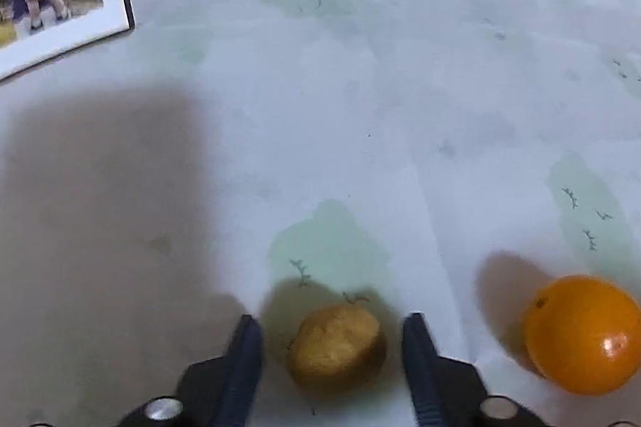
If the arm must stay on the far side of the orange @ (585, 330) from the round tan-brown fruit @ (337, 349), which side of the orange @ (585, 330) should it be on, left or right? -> Right
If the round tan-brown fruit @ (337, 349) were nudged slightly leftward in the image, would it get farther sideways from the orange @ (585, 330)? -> Yes
